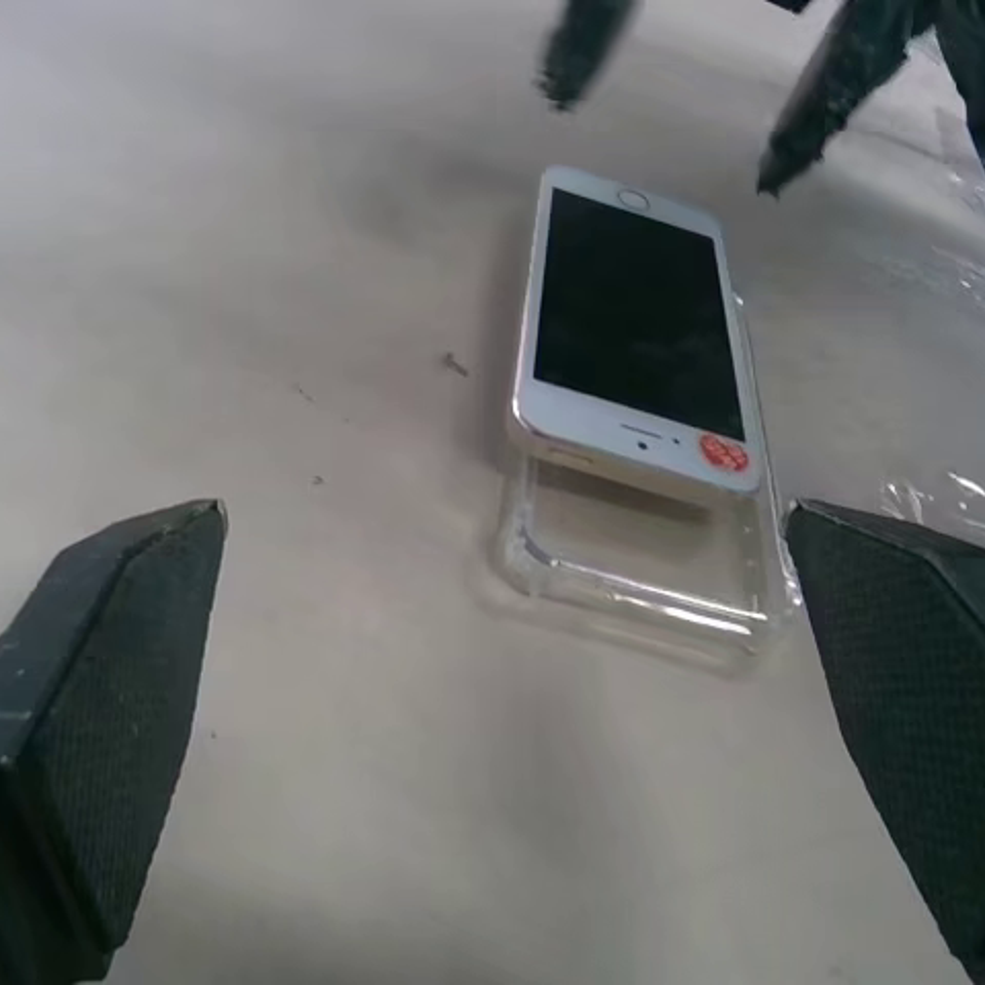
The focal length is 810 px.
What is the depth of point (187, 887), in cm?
9.9
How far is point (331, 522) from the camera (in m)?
0.146
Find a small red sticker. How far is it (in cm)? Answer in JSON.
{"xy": [721, 452], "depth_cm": 16.5}
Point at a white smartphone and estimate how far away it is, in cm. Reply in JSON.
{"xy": [633, 395], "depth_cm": 17.1}
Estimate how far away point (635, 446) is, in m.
0.160
